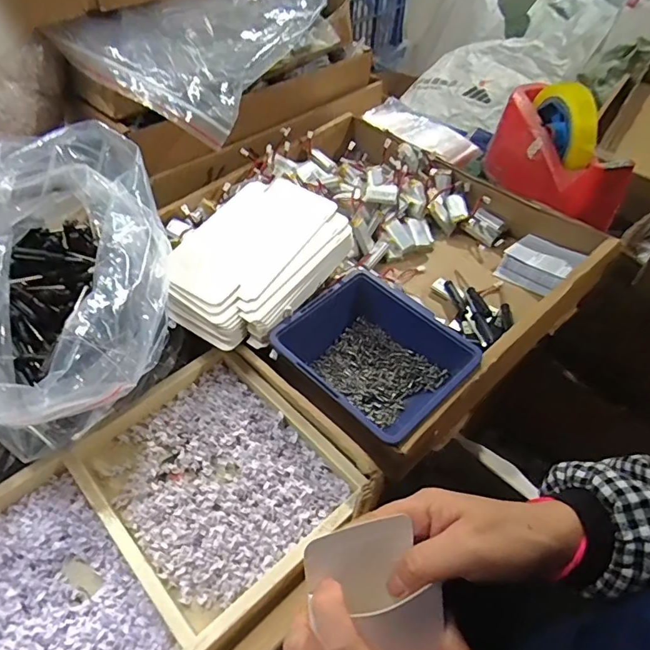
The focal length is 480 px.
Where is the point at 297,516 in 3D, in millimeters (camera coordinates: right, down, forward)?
(-21, 144, 348)

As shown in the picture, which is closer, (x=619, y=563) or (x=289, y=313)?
(x=619, y=563)

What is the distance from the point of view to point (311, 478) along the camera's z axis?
1.222ft

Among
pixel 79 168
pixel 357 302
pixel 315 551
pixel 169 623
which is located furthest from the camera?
pixel 357 302

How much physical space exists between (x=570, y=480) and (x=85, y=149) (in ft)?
1.435

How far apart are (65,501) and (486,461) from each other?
65.6cm

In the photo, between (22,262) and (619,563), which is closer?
(619,563)

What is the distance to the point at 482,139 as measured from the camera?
4.228 feet

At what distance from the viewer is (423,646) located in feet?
0.888

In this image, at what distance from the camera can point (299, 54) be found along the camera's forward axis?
599 mm

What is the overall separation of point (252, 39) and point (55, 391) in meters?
0.436

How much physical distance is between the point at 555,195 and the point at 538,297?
0.113m

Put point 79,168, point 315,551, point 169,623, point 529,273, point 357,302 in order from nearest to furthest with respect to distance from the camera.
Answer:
1. point 315,551
2. point 169,623
3. point 79,168
4. point 357,302
5. point 529,273

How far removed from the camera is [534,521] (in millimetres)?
282

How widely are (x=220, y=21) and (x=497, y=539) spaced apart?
1.886 ft

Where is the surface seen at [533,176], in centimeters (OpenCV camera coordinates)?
(23.8, -16.8, 57.8)

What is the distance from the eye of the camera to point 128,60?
1.629ft

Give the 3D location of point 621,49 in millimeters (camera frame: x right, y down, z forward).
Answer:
(779, -720, 1365)

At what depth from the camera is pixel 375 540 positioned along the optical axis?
0.276 metres

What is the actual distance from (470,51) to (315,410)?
4.231ft

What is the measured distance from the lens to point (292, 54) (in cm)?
59.2

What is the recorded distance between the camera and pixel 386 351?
45.3 cm
